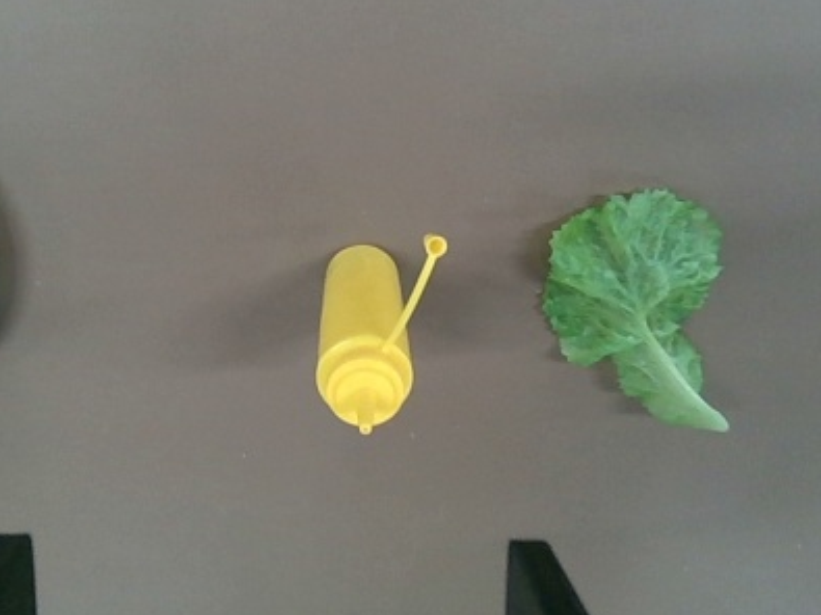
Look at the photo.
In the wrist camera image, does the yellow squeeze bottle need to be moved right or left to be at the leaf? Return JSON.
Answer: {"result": "right"}
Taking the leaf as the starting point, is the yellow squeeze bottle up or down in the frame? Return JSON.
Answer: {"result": "down"}
